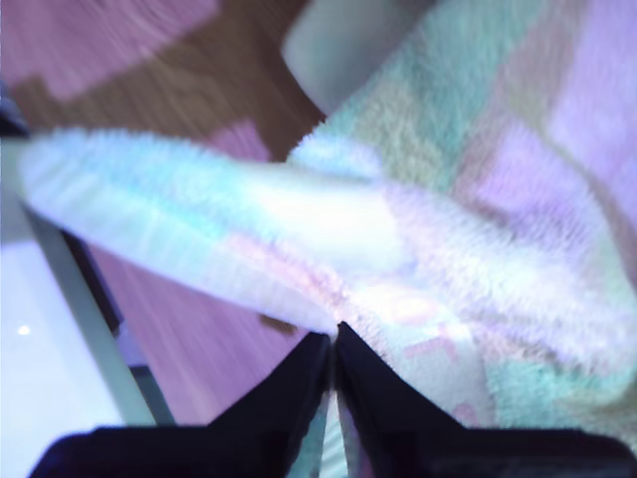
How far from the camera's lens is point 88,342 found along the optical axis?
0.265 m

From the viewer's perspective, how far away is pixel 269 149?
21.4cm

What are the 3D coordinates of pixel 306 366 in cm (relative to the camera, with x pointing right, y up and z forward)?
(-0.4, -2.8, 10.0)

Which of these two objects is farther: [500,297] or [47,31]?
[47,31]

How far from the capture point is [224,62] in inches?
8.94

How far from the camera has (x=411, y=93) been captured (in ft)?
0.474

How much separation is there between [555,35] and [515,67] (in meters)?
0.017

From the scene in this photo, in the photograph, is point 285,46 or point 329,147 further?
point 285,46

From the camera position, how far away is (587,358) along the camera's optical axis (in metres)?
0.131

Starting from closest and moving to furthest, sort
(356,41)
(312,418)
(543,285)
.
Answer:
1. (312,418)
2. (543,285)
3. (356,41)

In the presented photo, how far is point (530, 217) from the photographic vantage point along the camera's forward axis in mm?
137

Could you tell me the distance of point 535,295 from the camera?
5.34 inches

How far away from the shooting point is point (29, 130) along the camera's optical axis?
11.47 inches

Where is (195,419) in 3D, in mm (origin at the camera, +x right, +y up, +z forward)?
(-64, -88, 223)

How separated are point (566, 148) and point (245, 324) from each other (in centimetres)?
15.1

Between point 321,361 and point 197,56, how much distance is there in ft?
0.624

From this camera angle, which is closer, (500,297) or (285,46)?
(500,297)

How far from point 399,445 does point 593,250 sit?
0.102 metres

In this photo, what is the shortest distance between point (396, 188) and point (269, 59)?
11.3cm

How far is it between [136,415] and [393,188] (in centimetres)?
19.7

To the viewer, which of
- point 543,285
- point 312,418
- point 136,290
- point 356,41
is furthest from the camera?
point 136,290

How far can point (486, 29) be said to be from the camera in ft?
0.479

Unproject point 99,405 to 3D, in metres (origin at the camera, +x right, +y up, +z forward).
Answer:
(-0.129, -0.093, 0.257)
